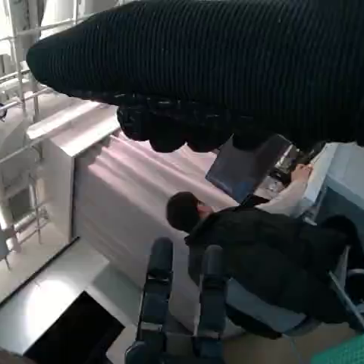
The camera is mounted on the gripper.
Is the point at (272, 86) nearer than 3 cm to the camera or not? no
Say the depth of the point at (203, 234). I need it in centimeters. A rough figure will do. 113 cm, roughly.
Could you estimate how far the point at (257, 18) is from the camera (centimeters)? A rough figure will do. Close to 6 cm.
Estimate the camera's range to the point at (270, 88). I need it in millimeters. I'd estimate 65 mm.
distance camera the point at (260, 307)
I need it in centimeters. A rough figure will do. 95 cm or so.
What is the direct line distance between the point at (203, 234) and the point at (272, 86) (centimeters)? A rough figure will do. Close to 108 cm.
